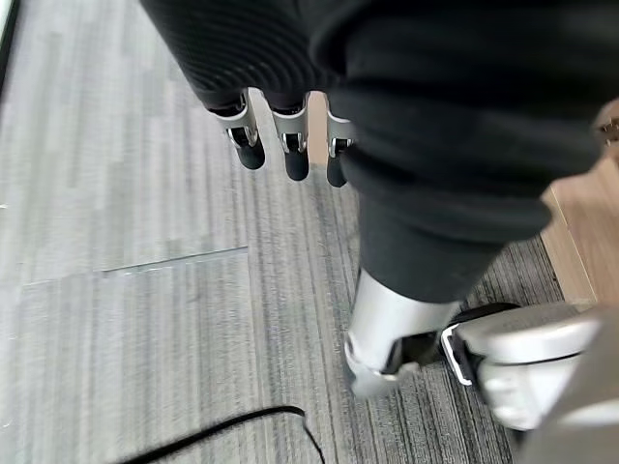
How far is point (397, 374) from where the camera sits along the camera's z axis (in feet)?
0.550

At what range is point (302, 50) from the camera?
0.226 feet

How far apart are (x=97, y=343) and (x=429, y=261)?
28.12 inches

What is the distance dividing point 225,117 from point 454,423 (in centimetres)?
55.0

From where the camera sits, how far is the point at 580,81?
2.44 inches

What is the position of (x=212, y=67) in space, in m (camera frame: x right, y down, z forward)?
(-0.027, -0.048, 0.080)

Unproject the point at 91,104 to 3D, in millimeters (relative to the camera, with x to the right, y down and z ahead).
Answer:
(-580, -374, 778)

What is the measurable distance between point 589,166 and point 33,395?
34.58 inches

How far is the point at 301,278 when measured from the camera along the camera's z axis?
22.61 inches

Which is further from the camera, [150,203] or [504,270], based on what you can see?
[150,203]

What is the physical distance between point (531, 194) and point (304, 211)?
0.539 meters

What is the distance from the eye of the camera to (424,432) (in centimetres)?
48.1

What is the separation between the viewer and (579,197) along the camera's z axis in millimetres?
470

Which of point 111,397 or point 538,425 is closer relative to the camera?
point 538,425

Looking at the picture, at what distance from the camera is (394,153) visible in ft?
0.266

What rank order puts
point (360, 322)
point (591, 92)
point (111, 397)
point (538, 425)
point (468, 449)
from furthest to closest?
point (111, 397), point (468, 449), point (538, 425), point (360, 322), point (591, 92)

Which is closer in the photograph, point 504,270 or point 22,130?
point 504,270

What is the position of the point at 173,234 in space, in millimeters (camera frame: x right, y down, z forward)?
(-302, -32, 640)

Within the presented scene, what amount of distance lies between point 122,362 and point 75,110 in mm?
663

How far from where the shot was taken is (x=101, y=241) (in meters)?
0.663

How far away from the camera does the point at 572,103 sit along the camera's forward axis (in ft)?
0.216

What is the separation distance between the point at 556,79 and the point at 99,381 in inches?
29.84

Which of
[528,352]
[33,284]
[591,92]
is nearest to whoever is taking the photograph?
[591,92]
